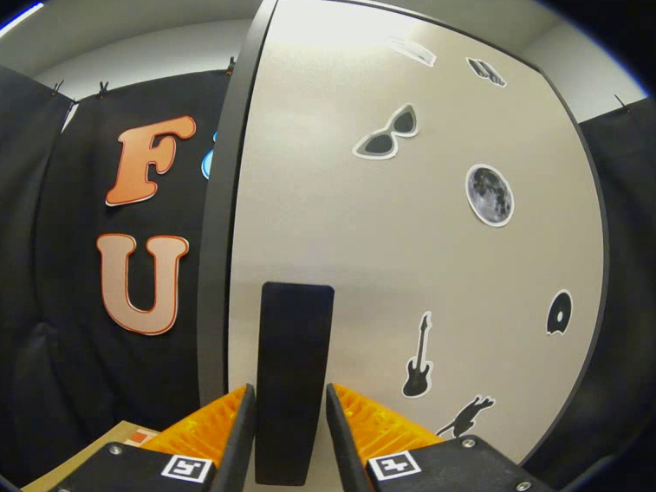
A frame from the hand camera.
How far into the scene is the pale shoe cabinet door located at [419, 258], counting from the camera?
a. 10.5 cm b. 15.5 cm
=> b
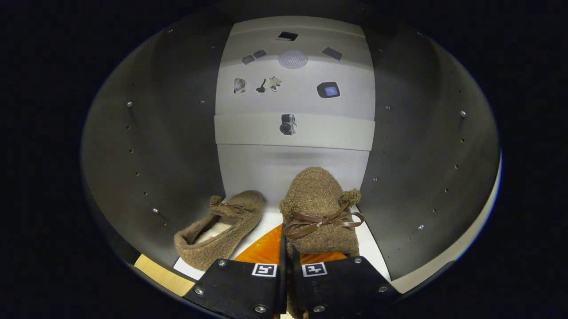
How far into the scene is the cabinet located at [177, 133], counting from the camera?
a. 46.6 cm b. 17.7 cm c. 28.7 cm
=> b
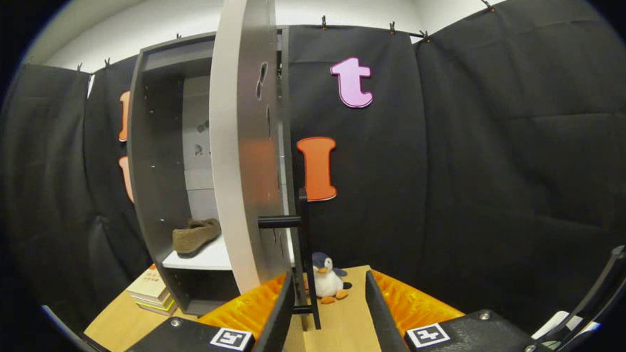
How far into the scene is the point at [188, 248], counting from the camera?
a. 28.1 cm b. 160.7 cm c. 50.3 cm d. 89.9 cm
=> c
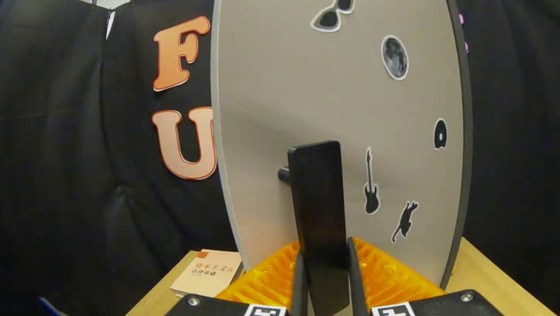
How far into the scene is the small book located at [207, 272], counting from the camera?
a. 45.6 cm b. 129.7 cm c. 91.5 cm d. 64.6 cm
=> d
